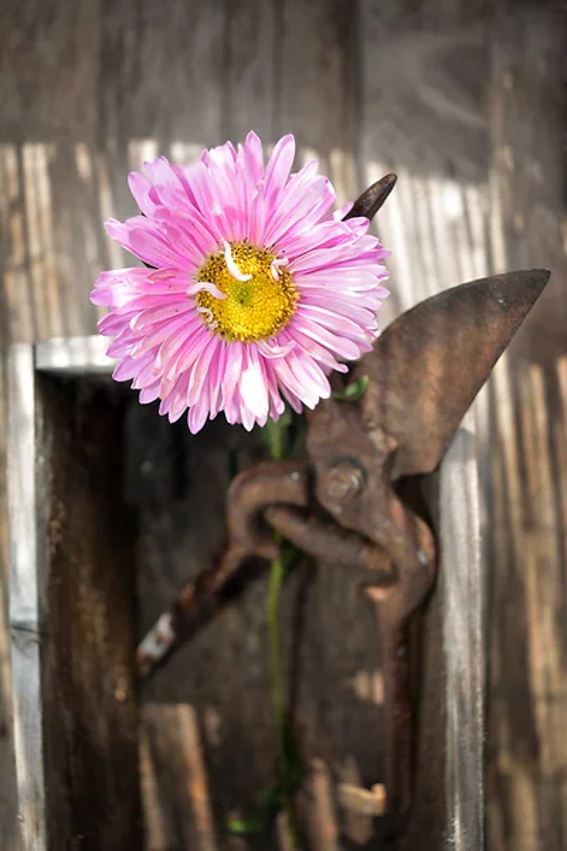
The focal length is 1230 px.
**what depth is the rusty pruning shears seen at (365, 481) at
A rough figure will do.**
0.39 m.

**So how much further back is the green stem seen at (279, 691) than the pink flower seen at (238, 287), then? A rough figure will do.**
0.11 m.

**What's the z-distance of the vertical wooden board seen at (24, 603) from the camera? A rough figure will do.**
0.41 m.

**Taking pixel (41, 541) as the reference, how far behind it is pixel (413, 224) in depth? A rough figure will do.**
0.08 m.

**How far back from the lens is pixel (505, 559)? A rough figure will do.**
0.49 m.

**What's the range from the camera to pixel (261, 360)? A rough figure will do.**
0.35 m.

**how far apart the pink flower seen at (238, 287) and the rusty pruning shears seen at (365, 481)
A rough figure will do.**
0.08 m.

